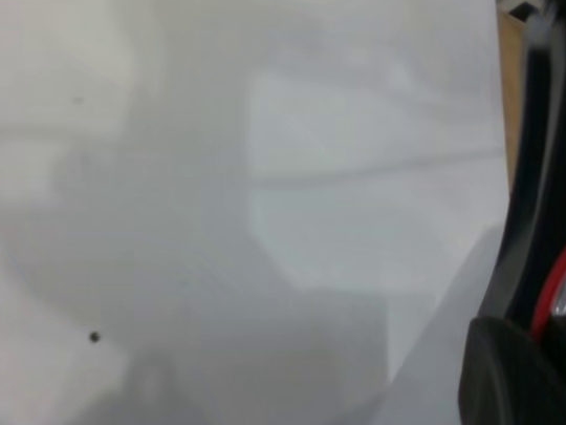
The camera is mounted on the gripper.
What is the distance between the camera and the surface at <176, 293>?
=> 0.278 m
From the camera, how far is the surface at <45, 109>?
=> 0.272 m
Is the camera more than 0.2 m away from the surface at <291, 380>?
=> yep
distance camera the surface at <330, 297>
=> 0.320 m
